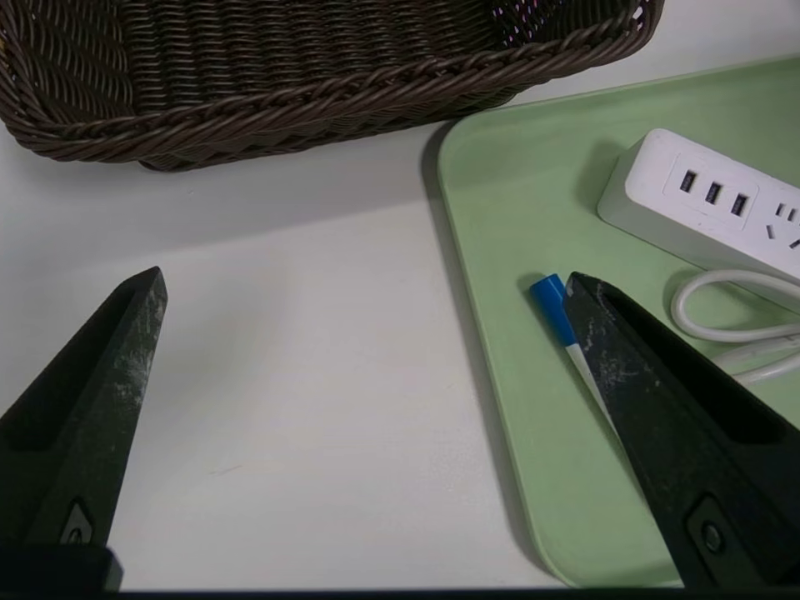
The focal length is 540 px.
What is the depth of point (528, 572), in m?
0.27
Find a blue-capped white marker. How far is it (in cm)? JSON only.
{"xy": [547, 290], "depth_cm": 29.2}
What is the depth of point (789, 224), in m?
0.28
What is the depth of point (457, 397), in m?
0.29
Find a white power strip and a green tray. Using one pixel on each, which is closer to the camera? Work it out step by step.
White power strip: pixel (713, 211), depth: about 28.0 cm
Green tray: pixel (528, 155), depth: about 32.4 cm
Compare the depths: 28.0 < 32.4
Closer to the camera: white power strip
